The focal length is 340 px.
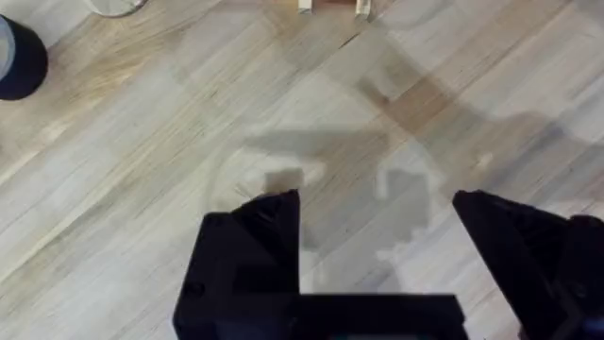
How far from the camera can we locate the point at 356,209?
1.349 ft

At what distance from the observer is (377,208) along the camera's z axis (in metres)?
0.411

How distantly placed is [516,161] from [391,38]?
0.209m

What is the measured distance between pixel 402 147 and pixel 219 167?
0.221 metres

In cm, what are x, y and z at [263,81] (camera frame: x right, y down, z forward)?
(-4.3, -11.1, 41.5)

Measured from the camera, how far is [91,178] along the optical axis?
417mm

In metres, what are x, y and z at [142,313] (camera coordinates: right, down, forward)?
(-0.188, 0.168, 0.414)

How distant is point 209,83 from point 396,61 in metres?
0.228

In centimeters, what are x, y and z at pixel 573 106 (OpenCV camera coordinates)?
(32.6, -8.0, 40.8)

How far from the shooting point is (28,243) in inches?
16.41

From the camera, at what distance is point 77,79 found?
0.418 metres

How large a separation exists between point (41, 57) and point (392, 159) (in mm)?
437

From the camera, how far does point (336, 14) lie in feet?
1.358

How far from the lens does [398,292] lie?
406 millimetres

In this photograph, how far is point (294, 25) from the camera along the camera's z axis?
0.415 meters

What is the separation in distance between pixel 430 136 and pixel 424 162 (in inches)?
1.28

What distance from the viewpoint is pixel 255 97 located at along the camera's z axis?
415 mm

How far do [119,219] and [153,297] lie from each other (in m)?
0.103
